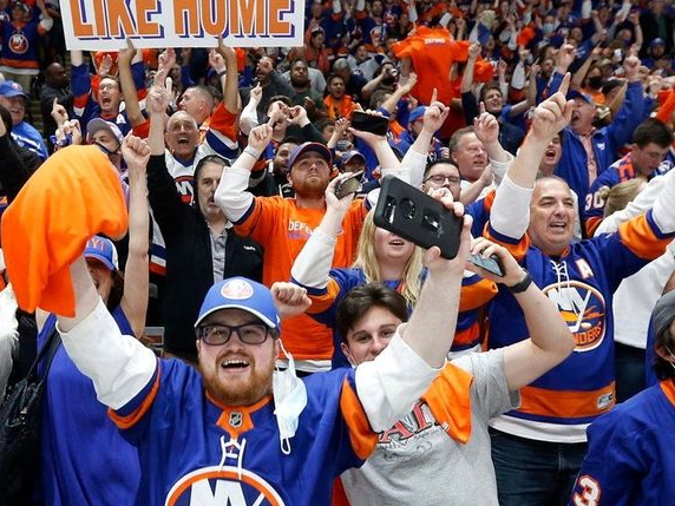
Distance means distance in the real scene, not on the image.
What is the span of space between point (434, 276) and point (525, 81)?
35.2 feet

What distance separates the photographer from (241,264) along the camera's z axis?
476 cm

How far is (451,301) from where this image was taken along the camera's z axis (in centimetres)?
223

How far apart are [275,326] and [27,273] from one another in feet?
2.13

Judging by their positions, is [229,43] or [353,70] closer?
[229,43]

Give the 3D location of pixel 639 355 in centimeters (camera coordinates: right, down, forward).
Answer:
(138, 48, 430)

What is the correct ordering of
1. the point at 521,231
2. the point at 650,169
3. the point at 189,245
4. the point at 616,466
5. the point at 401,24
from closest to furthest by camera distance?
the point at 616,466 < the point at 521,231 < the point at 189,245 < the point at 650,169 < the point at 401,24

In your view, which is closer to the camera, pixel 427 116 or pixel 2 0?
pixel 427 116

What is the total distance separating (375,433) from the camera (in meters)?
2.29

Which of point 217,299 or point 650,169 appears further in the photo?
point 650,169

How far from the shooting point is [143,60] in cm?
1029

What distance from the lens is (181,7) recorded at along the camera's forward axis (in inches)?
252

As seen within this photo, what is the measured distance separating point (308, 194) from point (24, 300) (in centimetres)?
302

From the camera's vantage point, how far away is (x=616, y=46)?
44.2 ft

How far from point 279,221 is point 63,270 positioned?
9.26 ft

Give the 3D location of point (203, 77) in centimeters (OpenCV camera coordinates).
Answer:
(-174, -227, 1170)

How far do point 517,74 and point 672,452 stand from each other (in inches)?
405

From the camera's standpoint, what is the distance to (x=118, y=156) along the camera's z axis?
5.56m

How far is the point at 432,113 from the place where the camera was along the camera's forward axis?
4.73m

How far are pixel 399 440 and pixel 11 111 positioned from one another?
574 cm

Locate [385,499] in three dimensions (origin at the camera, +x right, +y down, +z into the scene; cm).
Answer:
(14, 72, 261)

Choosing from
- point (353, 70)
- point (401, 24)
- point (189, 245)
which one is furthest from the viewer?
point (401, 24)

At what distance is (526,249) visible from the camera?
12.3 feet
